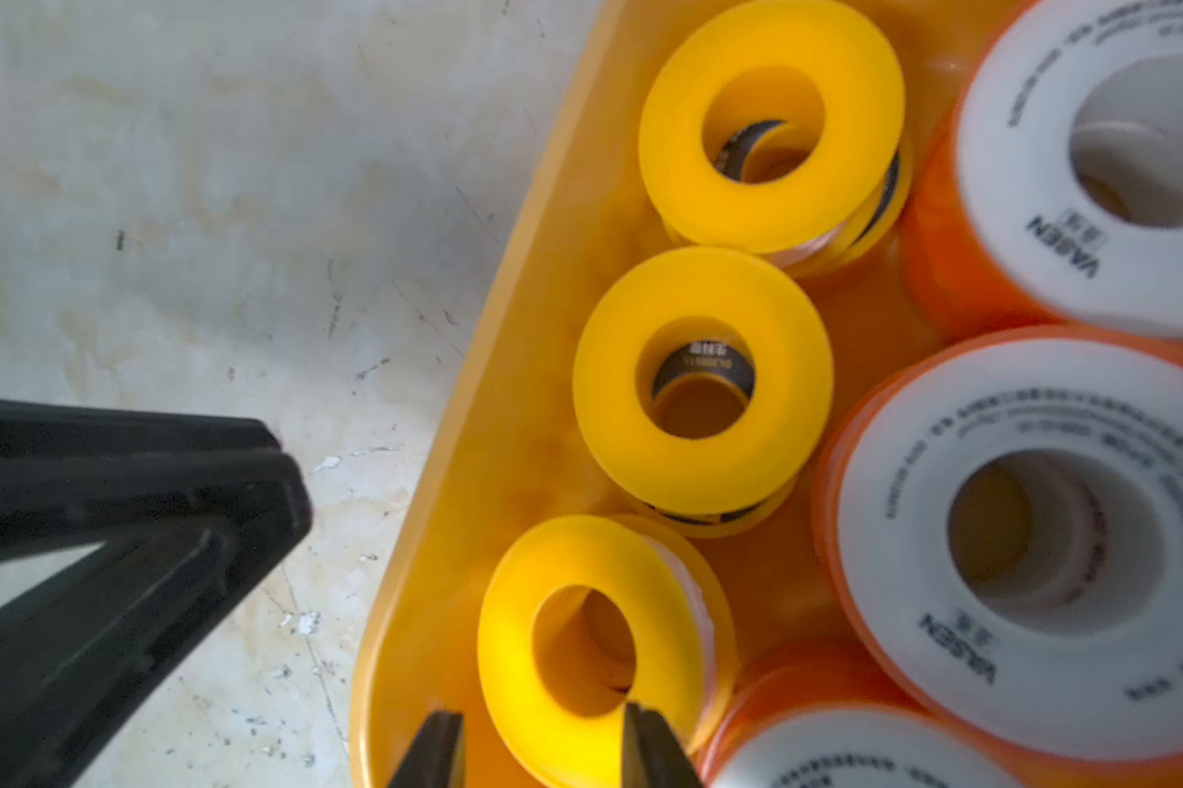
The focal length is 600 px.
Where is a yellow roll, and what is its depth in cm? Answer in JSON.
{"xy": [703, 316], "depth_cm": 13.2}
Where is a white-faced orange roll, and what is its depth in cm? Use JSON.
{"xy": [1134, 130], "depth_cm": 12.2}
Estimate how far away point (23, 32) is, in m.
0.337
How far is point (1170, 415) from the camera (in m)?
0.101
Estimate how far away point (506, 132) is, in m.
0.216
